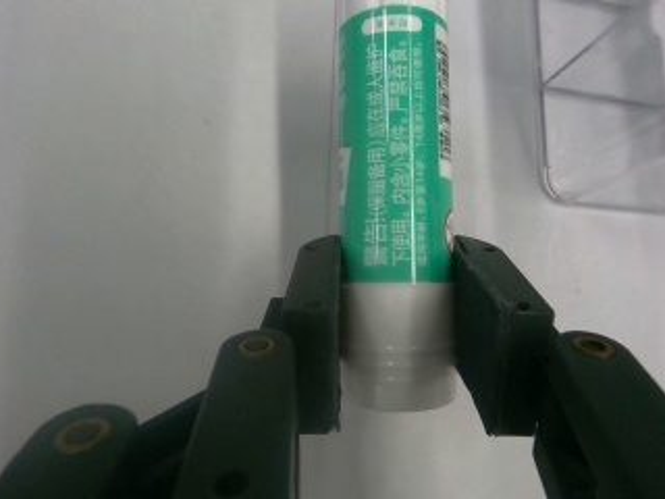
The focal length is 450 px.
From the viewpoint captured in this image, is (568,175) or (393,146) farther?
(568,175)

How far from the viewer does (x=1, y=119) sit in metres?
0.130

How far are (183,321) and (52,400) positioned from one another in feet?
0.122

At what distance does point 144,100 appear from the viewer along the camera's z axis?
0.137m

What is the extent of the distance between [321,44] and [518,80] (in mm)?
72

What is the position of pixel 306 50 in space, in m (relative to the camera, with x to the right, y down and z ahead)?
(-0.008, -0.065, 0.149)

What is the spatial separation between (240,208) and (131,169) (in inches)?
1.27

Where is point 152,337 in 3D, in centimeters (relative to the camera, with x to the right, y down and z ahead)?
(-4.9, 2.4, 12.6)

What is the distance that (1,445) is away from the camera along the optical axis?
0.116 m

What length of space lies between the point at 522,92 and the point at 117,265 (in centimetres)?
14.5

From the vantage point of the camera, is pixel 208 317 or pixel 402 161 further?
pixel 208 317

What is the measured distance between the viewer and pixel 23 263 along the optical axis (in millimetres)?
124

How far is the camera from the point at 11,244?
125 millimetres

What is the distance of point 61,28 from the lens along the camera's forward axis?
0.137m

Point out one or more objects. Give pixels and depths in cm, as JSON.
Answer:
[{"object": "tube", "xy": [395, 156], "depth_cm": 8.0}]

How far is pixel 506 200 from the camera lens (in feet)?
0.494

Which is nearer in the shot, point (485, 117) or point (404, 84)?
point (404, 84)

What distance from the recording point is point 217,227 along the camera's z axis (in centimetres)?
13.4
